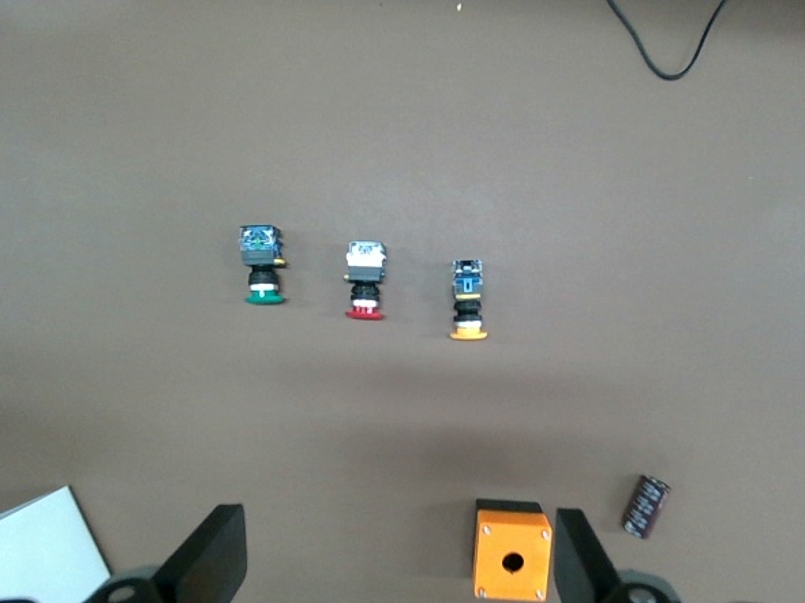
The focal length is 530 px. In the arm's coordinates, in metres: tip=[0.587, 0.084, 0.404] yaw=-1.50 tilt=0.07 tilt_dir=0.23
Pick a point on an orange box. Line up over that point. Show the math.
Orange box: pixel (513, 531)
Spot straight below the gripper: (430, 365)
Error right in the picture ≈ 0.081 m
Error up in the picture ≈ -0.160 m
Picture right, in the arm's axes = (cos(yaw), sin(yaw)) = (cos(-1.50), sin(-1.50)) = (0.071, -0.997)
Picture up, in the arm's axes = (-sin(yaw), cos(yaw)) = (0.997, 0.071)
Move = error right × picture right + error up × picture up = 0.081 × (0.071, -0.997) + (-0.160) × (0.997, 0.071) = (-0.154, -0.092) m
New position = tip + move = (0.587, 0.084) + (-0.154, -0.092) = (0.433, -0.008) m
Distance to move = √((-0.154)² + (-0.092)²) = 0.179 m
Lined up before moving (within 0.02 m)? 0.179 ≥ 0.02, so no
